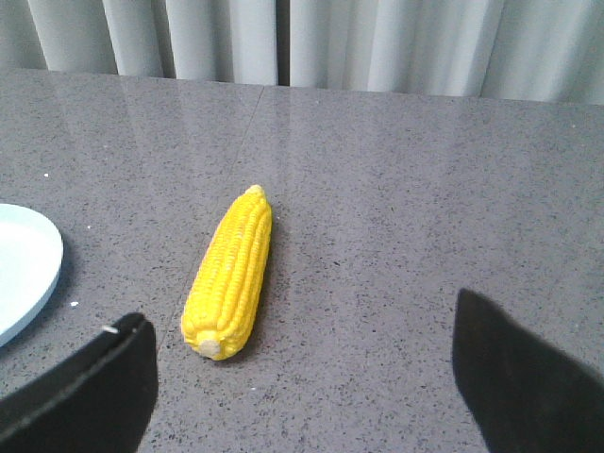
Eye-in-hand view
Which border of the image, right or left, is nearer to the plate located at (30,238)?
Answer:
left
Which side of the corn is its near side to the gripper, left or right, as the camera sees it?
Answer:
right
